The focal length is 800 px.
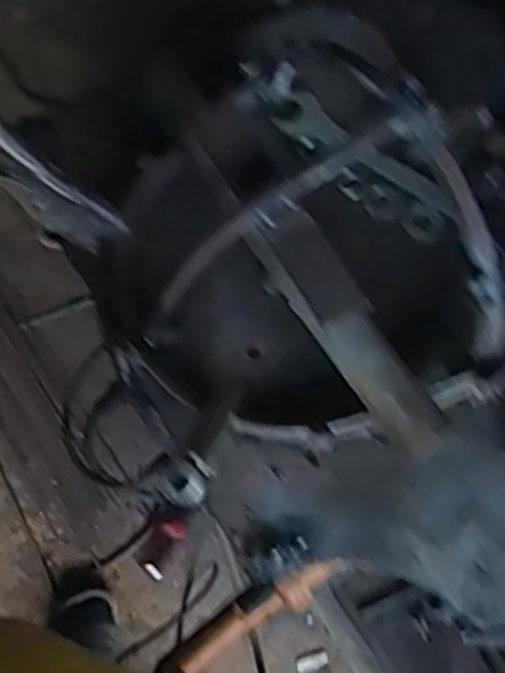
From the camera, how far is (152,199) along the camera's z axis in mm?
524

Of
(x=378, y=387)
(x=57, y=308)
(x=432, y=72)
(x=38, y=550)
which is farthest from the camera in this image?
(x=57, y=308)

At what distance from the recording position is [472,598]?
0.449m

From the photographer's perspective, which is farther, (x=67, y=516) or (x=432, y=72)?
(x=67, y=516)

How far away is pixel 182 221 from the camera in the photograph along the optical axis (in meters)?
0.522

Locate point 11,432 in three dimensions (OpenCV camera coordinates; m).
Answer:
(-0.405, 0.162, 1.335)

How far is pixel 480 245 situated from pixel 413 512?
0.157m

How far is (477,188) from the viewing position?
52.1cm

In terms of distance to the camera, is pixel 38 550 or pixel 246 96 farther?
pixel 38 550

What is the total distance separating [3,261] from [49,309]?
0.384 ft

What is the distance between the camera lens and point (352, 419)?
473 millimetres

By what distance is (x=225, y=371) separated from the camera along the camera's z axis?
504mm

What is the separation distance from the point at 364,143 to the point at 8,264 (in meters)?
1.081

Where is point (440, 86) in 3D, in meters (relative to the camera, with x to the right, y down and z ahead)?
(0.150, -0.200, 0.647)

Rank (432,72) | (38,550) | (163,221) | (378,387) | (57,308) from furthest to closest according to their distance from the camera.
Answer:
(57,308) → (38,550) → (432,72) → (163,221) → (378,387)

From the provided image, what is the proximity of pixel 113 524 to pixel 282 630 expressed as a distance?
1.020ft

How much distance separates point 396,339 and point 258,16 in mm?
282

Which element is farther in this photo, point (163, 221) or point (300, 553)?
point (163, 221)

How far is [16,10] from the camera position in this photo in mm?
1614

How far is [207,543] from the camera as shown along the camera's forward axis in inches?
49.24

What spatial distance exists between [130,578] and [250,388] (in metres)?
0.836

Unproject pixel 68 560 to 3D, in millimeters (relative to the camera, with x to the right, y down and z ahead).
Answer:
(-292, 355, 1262)

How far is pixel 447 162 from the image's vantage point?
429mm
